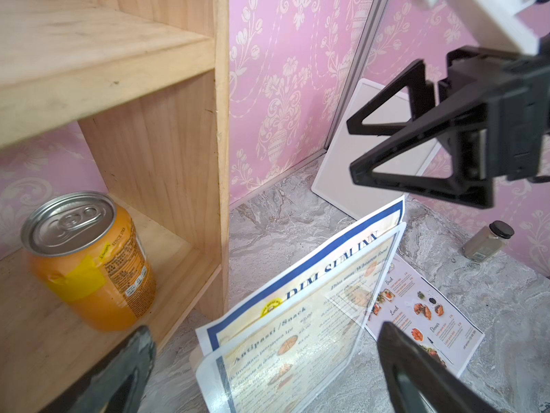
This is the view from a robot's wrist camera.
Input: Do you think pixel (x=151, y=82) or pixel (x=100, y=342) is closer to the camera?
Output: Pixel (x=151, y=82) is closer to the camera.
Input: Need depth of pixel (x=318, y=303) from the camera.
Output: I'd estimate 20.8 centimeters.
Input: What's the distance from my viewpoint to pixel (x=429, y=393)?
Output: About 6.9 centimeters.
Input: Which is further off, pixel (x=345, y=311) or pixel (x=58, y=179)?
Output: It's pixel (x=58, y=179).
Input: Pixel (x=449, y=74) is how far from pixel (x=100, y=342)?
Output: Somewhere around 34.7 centimeters.
